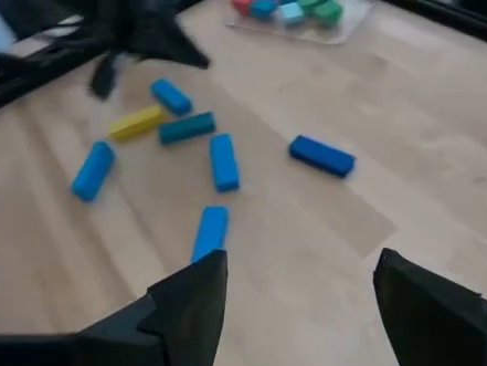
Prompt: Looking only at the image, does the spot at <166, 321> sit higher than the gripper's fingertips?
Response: No.

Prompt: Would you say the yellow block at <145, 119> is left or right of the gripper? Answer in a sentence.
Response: To bring the tool in line with the yellow block at <145, 119>, nudge it left.

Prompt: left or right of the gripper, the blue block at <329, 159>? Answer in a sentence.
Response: Relative to the end effector, the blue block at <329, 159> falls on the right.

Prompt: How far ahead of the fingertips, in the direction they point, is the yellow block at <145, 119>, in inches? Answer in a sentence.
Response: In the pointing direction, the distance still to close between the jaws and the yellow block at <145, 119> is 15.1 in.

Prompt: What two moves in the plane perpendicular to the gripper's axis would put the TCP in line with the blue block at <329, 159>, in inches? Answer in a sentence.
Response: The gripper should go 2.0 in to the right and 1.5 in down.

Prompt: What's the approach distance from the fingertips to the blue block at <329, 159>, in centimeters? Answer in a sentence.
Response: The axial distance from the jaws to the blue block at <329, 159> is 28.1 cm.

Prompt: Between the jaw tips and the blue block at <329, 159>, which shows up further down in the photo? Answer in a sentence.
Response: In the photo, the jaw tips appear further down.

